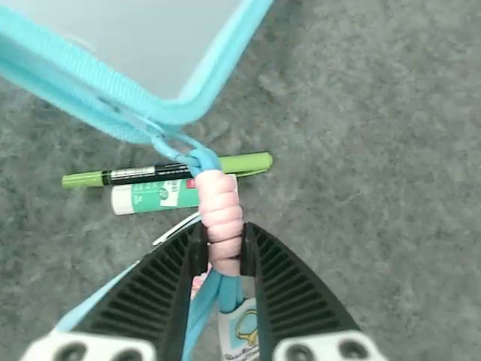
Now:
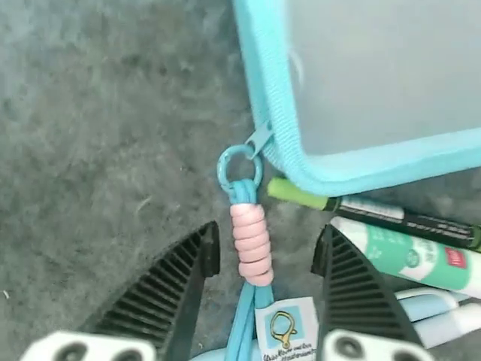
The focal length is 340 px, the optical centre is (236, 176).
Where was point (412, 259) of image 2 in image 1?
[163, 194]
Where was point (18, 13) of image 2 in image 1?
out of view
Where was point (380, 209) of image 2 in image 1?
[138, 170]
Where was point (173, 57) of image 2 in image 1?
out of view
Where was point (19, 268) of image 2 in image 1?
out of view
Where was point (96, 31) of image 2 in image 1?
out of view
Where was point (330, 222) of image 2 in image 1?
[111, 191]
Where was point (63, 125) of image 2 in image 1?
out of view
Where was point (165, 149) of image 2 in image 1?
out of view
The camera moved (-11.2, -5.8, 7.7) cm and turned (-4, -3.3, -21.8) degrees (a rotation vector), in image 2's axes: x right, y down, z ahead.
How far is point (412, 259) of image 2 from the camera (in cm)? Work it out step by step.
Match in image 1: (163, 194)
Lens distortion: small
Corrected for the turn = (163, 194) rotated by (4, 3.3, 21.8) degrees = (186, 146)
Parallax in x = 186 - 412 = -226 px
Pixels from centre = 186 - 236 = -50 px
Depth = (focal length · move right - pixels from centre · move ahead) / parallax = (340 · (-11.2) - (-50) · 7.7) / (-226) = (-3808 - (-385)) / (-226) = -3423 / (-226) = 15.1 cm
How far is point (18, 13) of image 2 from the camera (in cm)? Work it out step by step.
Match in image 1: out of view, so can't triangulate
Estimated depth ≈ 15.3 cm
